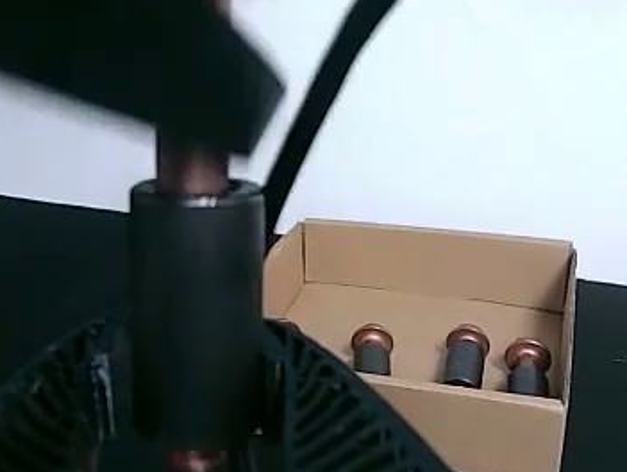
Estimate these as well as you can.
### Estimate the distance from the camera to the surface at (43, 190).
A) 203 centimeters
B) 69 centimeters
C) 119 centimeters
B)

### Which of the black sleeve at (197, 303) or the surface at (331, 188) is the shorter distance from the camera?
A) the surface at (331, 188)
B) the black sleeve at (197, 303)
B)

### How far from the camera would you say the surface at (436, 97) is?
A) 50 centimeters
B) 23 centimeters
A)

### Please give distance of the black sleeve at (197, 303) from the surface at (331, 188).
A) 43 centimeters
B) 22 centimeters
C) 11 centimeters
A)

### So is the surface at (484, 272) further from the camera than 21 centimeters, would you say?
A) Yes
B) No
A)

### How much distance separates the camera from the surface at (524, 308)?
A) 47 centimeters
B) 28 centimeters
A)

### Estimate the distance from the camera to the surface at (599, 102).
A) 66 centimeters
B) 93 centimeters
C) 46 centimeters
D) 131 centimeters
C)

